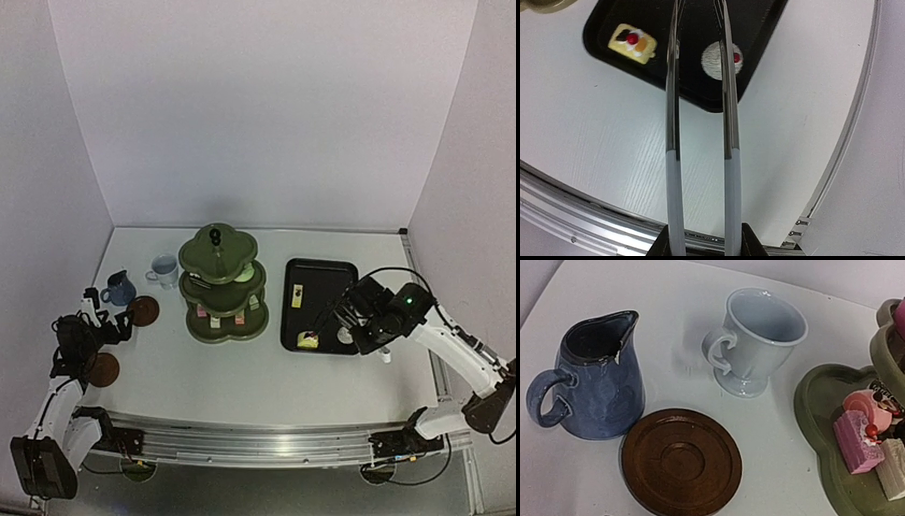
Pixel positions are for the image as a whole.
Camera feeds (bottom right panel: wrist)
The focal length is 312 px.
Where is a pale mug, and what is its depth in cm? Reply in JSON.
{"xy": [756, 338], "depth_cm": 27.8}
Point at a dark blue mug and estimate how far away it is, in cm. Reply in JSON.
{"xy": [591, 379], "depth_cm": 21.6}
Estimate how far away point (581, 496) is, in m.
0.219
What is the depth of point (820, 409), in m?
0.376
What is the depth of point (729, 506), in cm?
26.3
